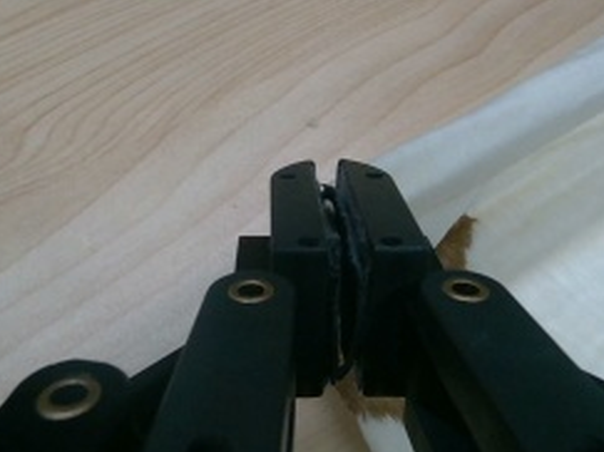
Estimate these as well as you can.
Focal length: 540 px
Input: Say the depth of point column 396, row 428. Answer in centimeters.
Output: The depth is 13.1 cm.
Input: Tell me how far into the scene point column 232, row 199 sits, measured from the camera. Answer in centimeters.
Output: I'd say 16.4 cm.
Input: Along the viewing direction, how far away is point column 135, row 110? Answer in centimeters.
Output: I'd say 18.0 cm.
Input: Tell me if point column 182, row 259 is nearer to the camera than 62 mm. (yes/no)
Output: no
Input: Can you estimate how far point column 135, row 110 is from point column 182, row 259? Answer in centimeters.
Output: Roughly 6.0 cm in a straight line.
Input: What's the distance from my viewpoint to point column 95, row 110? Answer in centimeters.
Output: The depth is 18.0 cm.
